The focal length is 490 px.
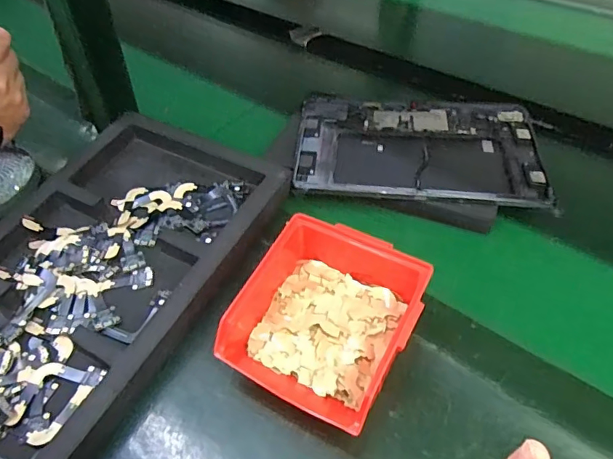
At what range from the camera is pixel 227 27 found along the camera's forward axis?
0.82m

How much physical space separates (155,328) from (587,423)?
0.33m

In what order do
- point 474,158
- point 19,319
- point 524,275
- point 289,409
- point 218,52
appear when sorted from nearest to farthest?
point 289,409
point 19,319
point 524,275
point 474,158
point 218,52

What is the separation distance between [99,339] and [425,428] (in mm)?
266

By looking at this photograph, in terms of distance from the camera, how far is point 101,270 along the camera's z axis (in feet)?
1.45

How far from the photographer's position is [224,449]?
356mm

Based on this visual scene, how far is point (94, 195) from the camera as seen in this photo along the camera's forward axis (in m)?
0.49

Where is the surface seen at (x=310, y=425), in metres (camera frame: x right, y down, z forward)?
(0.003, 0.144, 0.362)

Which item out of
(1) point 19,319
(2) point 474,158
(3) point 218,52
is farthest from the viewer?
(3) point 218,52

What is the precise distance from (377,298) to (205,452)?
182 millimetres

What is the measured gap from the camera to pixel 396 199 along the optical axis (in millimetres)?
495

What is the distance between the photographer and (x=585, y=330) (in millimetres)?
438

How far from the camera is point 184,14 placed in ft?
2.58

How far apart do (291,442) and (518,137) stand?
0.41m

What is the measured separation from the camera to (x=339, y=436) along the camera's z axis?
35.8cm

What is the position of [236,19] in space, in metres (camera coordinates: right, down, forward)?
(-0.118, -0.355, 0.820)

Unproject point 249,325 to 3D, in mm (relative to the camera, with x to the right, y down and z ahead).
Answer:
(-47, 78, 398)

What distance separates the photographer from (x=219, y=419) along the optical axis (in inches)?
14.57

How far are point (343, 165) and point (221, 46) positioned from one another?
424 millimetres

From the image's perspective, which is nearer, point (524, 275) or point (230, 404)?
point (230, 404)

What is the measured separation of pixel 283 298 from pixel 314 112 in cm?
26.2

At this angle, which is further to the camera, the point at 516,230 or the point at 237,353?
the point at 516,230

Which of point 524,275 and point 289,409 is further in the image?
point 524,275
